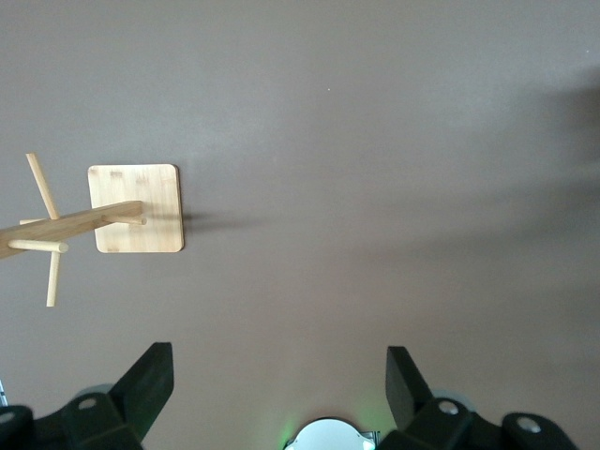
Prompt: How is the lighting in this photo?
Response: The lighting is soft and rather dim, with blurry shadows on the right side.

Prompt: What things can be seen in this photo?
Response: A wooden rack with pegs and a square base, a plain grey surface, two black gripper fingers, and part of a rounded white object at the bottom edge.

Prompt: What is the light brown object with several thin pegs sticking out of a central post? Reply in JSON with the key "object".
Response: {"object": "wooden peg rack"}

Prompt: Give the depth of the rack at <71, 226> relative to the camera. Answer in centimetres. Answer in JSON.
Response: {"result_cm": 44.6}

Prompt: Please verify whether the lens is less than 9.4 cm from pixel <157, 414>. Answer in JSON.
Response: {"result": false}

